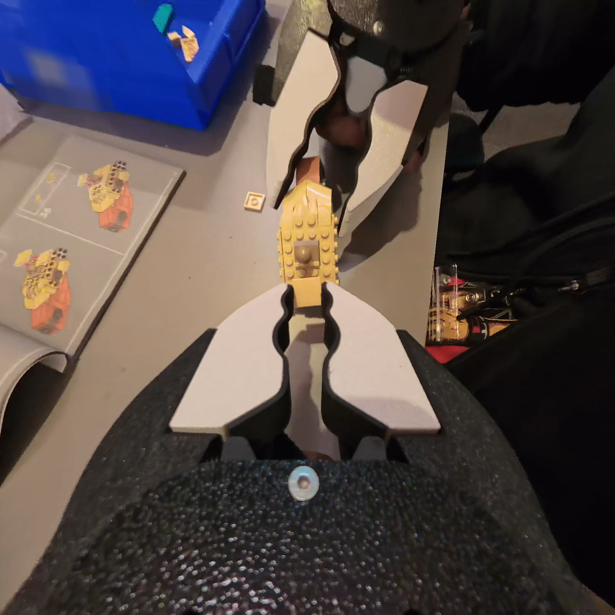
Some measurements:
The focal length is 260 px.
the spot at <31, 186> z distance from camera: 9.5 inches
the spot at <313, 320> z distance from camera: 8.1 inches
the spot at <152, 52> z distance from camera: 7.3 inches
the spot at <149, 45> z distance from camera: 7.1 inches
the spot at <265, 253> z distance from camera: 8.7 inches
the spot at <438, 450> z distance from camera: 2.3 inches
